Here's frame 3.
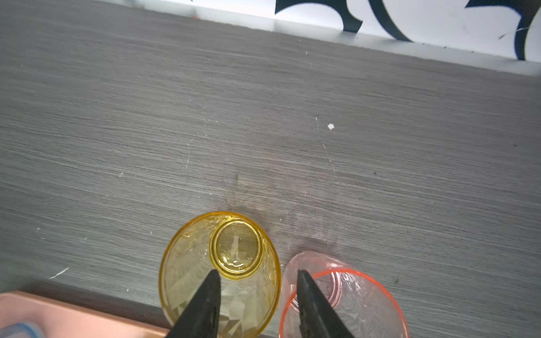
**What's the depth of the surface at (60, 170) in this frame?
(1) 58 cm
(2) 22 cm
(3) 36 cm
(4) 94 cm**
2

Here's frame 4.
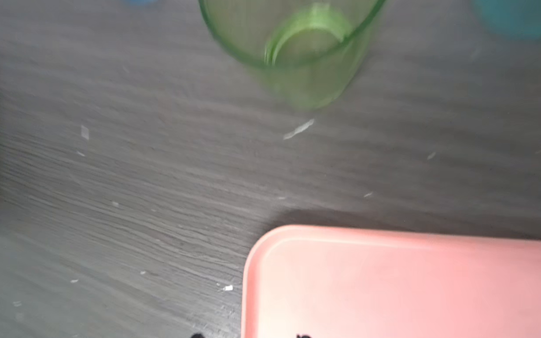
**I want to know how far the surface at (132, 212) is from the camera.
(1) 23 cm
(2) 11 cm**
1

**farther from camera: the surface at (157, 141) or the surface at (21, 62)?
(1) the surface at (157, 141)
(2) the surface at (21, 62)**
2

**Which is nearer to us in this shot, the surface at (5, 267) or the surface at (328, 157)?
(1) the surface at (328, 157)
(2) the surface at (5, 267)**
1

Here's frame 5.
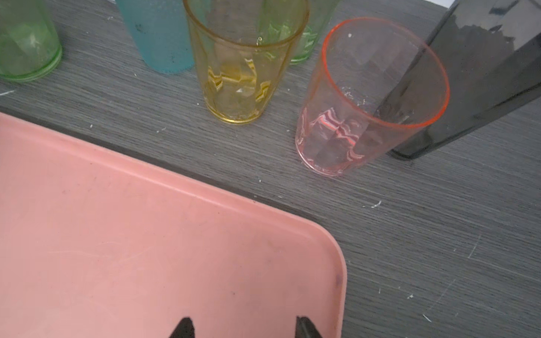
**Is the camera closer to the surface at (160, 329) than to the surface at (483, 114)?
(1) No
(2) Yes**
2

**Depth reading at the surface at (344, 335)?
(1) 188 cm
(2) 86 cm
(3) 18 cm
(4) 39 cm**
3

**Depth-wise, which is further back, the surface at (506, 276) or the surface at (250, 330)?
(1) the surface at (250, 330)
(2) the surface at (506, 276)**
2

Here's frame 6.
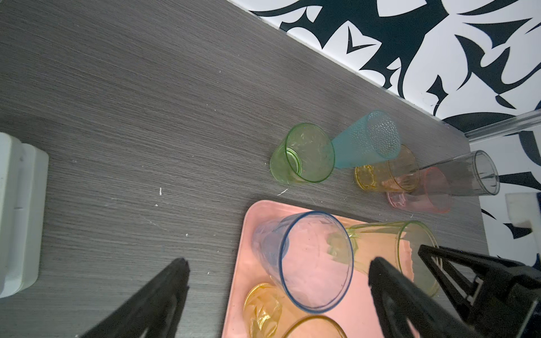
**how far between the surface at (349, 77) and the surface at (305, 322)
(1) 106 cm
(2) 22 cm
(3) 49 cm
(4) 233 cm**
3

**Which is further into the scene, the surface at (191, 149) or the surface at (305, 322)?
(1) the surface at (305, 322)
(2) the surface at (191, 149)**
2

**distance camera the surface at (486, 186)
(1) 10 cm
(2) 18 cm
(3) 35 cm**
3

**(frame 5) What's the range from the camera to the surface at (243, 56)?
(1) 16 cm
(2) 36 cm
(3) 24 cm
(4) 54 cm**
1

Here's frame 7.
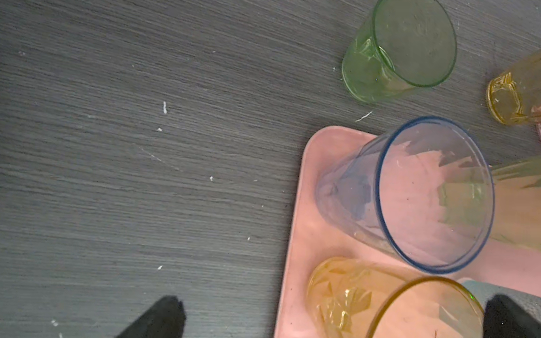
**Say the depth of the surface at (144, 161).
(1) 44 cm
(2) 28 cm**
2

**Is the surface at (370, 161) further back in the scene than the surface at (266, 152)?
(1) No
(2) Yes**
1

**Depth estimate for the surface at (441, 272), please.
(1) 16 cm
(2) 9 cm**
1

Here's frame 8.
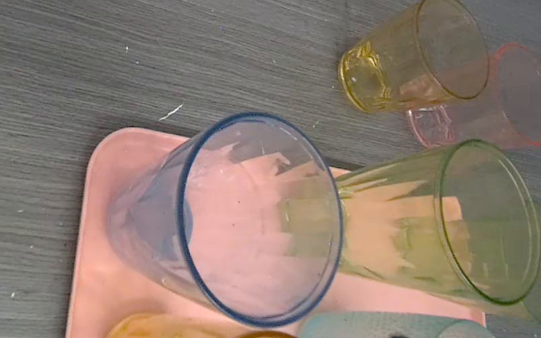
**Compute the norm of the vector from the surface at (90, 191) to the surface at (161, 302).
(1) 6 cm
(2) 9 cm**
2

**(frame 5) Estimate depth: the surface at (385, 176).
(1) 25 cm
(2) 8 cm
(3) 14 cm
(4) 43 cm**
1

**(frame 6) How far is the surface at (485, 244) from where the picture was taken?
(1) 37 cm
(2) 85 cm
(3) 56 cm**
3

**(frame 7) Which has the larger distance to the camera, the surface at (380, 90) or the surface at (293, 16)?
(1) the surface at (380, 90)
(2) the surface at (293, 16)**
2

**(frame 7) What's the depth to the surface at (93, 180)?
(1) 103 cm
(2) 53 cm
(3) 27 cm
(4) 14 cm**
3

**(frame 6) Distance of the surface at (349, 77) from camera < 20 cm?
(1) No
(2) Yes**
1

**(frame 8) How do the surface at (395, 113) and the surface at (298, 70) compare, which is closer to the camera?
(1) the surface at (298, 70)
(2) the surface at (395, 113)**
1

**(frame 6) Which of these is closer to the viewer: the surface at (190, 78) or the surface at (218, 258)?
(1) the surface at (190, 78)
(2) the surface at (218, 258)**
2

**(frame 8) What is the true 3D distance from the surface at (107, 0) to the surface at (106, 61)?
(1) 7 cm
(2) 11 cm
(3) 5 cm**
3

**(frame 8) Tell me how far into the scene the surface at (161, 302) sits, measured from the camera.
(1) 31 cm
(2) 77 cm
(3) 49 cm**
1

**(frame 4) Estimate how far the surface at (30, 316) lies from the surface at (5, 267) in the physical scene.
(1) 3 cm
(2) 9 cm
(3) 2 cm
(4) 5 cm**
4

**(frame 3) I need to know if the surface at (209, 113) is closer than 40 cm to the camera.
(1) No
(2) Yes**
2

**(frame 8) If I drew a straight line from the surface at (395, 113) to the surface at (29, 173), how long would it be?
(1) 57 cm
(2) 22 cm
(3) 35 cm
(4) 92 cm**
3

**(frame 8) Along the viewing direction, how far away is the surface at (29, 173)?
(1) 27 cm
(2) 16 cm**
1

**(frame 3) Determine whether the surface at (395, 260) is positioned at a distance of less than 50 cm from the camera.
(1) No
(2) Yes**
2

